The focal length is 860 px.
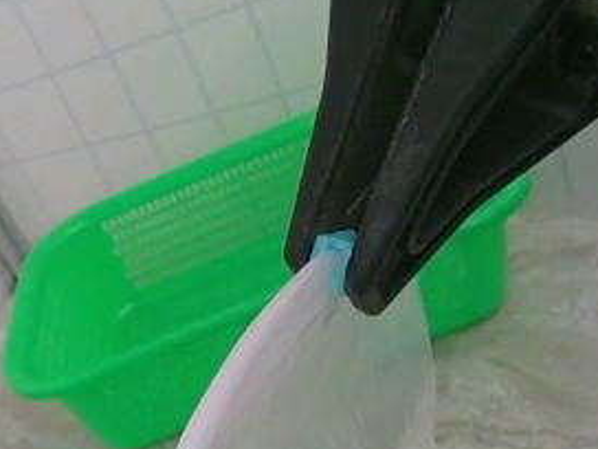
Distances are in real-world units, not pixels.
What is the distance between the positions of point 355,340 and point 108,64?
0.689 meters

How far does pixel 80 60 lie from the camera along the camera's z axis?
0.802m

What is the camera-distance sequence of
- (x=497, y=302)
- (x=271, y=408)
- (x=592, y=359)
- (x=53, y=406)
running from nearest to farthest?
(x=271, y=408) → (x=592, y=359) → (x=497, y=302) → (x=53, y=406)

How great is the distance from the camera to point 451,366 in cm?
57.4

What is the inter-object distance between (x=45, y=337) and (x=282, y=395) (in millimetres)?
531

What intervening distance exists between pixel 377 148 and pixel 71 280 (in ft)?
1.961

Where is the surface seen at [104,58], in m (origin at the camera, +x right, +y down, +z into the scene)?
(-0.182, -0.155, 0.795)

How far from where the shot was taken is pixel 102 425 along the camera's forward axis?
577 mm

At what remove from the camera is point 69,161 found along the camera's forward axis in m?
0.868

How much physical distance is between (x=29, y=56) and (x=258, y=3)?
0.779ft

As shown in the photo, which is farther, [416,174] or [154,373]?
[154,373]

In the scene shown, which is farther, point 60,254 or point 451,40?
point 60,254

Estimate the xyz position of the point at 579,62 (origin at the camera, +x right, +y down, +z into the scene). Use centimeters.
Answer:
(5.4, -3.1, 17.8)

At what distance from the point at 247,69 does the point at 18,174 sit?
29.2cm

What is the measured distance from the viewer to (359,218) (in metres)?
0.165

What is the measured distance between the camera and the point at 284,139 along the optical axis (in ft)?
2.463

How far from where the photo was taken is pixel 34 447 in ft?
2.124

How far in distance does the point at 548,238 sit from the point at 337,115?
0.532 metres

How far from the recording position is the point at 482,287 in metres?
0.583

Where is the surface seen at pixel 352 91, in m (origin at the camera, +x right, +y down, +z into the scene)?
(0.009, -0.023, 0.155)

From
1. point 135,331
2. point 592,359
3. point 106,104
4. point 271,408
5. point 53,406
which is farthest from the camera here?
point 106,104

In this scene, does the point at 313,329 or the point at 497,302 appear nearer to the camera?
the point at 313,329

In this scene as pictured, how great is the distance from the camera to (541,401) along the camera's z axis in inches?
20.61
